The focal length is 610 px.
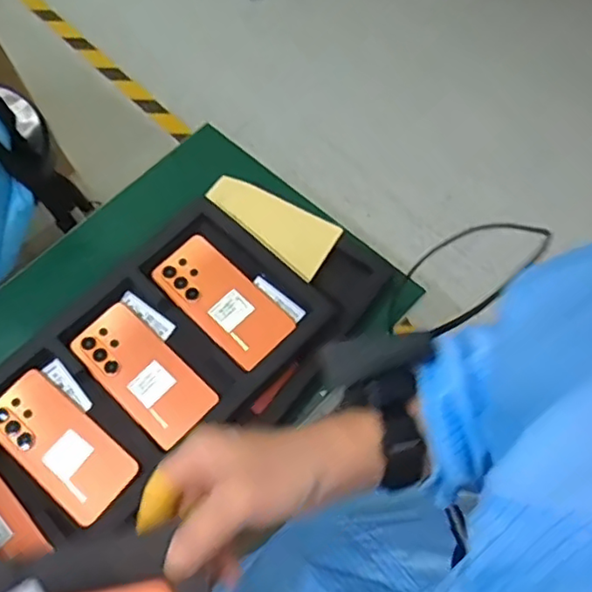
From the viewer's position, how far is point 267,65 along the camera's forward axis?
165.2cm

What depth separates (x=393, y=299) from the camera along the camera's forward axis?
75.1cm

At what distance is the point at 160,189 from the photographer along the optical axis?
0.853 m

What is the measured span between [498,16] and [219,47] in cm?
81.5

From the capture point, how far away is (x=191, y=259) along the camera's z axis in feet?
2.334

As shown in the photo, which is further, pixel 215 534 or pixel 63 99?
pixel 63 99

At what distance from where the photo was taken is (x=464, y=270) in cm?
131.5

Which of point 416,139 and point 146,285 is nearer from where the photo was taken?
point 146,285

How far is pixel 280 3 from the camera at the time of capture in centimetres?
169.3

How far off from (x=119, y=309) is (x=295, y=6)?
1.311m

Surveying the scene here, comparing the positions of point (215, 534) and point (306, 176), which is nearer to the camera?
point (215, 534)

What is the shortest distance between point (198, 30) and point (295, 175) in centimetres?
64.8

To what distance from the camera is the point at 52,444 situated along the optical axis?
24.89 inches

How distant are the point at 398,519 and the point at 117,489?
28.5 cm

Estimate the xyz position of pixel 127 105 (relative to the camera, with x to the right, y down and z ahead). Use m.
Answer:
(-0.435, -0.494, 1.564)

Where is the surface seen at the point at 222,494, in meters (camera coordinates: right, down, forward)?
(-0.041, 0.109, 0.336)

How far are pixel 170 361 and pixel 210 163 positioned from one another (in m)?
0.317

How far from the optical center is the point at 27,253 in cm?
146.0

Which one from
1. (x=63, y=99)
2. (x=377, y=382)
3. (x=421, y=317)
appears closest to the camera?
(x=377, y=382)

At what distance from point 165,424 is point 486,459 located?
375mm

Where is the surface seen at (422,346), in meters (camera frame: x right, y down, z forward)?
(0.077, 0.030, 0.372)

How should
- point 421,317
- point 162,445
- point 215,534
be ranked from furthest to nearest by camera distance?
point 421,317 > point 162,445 > point 215,534

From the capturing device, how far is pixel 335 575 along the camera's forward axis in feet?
1.432
